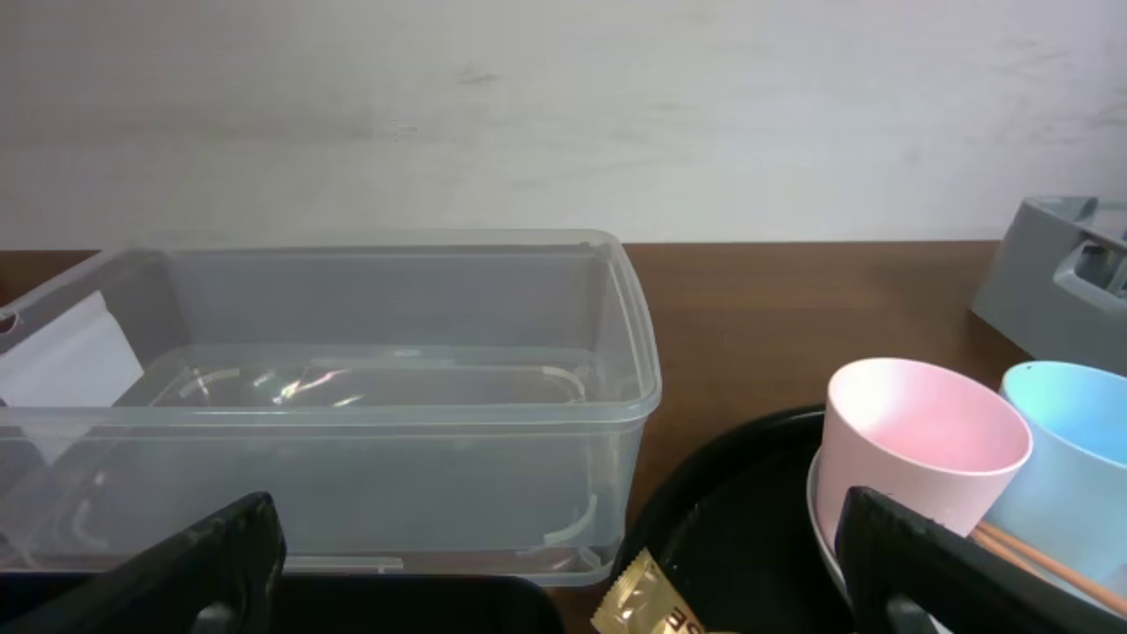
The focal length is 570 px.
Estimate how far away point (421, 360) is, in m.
0.423
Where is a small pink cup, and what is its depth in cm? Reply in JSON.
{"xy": [925, 437], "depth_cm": 27.5}
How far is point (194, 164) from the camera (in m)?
0.564
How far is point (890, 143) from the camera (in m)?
0.594
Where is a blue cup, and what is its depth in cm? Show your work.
Pixel: (1059, 509)
Endpoints: (1056, 363), (1056, 559)
Apparent span = 559 − 363 = 196 px
Physical span ≈ 9.0 cm
Depth = focal length × physical span ÷ apparent span = 570 × 9.0 ÷ 196 = 26.2 cm
